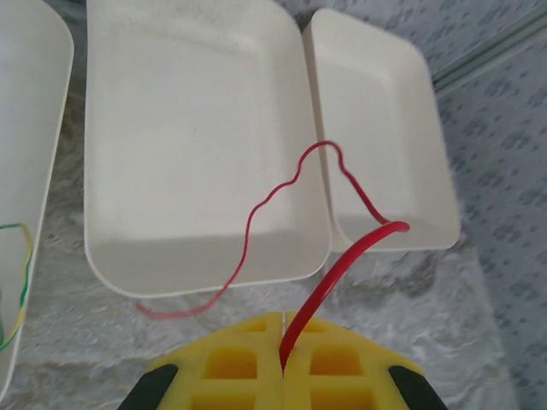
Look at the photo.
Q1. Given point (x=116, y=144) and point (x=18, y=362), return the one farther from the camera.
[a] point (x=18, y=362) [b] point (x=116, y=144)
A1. [b]

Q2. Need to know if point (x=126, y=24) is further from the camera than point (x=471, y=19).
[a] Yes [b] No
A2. [b]

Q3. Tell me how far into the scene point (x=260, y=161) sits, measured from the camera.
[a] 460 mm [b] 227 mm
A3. [a]

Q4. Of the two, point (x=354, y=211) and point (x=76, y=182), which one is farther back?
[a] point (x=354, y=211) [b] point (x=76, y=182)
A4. [a]

